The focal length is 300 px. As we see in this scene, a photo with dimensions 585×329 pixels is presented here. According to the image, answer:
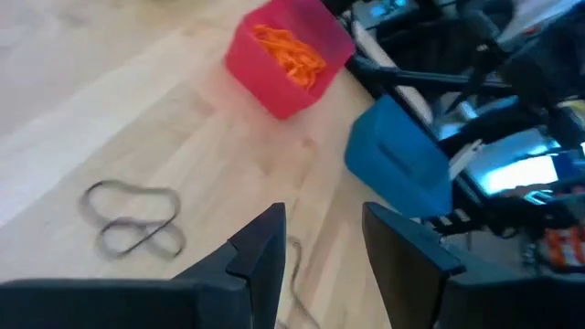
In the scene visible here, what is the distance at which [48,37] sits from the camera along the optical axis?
0.837 ft

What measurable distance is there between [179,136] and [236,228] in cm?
11.0

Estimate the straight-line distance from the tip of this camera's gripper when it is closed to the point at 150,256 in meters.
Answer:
0.195

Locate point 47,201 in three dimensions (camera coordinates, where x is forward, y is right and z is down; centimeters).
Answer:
(21.5, -18.2, 2.5)

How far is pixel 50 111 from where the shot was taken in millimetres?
236

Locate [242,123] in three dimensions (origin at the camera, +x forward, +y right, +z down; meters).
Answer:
(0.354, -0.063, -0.052)

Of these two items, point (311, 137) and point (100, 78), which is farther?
point (311, 137)

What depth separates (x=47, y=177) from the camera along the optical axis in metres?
0.220

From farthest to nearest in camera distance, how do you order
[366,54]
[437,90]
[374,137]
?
[366,54] → [437,90] → [374,137]

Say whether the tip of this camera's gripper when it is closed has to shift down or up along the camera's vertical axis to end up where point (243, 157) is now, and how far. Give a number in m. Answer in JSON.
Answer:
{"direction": "up", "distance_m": 0.030}

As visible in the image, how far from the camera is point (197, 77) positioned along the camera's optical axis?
0.338m

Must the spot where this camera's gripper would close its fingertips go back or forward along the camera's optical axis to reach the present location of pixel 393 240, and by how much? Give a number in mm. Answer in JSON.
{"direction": "back", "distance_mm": 31}

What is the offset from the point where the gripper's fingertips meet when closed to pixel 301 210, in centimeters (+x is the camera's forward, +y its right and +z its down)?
(25.2, -0.3, 3.3)

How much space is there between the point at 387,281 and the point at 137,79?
30.2 centimetres

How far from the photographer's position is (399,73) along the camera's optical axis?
1.736 ft

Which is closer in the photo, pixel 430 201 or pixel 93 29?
pixel 93 29

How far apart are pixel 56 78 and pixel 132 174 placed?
0.102 m

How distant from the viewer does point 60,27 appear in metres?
0.264

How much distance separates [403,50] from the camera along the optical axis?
131.9cm

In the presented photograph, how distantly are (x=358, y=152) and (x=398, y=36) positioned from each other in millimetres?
1138

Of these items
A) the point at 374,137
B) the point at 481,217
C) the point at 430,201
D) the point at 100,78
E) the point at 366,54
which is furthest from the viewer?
the point at 481,217

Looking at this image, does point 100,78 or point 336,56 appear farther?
point 336,56

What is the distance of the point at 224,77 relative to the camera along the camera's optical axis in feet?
1.190

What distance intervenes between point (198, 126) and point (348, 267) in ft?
0.817

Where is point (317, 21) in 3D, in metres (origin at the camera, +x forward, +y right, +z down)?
(0.453, 0.035, -0.225)

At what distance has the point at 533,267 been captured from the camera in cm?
289.3

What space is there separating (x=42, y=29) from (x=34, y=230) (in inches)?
6.92
